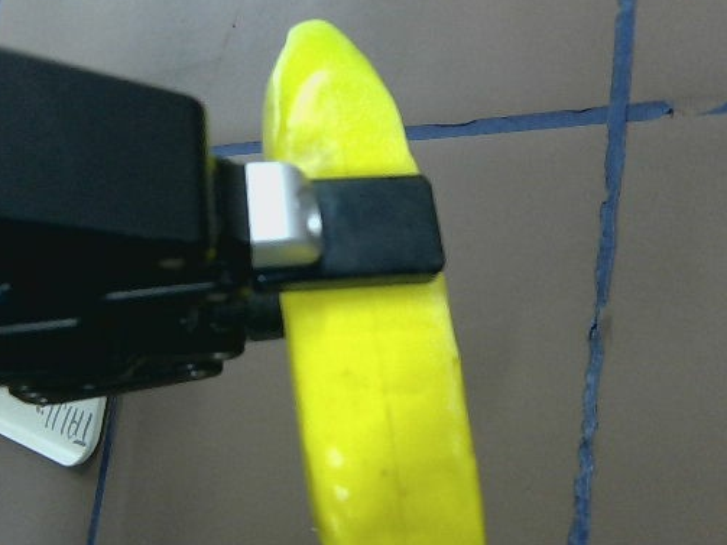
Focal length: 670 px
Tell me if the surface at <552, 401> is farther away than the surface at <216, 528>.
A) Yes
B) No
B

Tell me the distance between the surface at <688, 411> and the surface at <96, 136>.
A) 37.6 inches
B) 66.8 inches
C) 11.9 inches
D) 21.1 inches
C

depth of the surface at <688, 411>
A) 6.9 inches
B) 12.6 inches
B

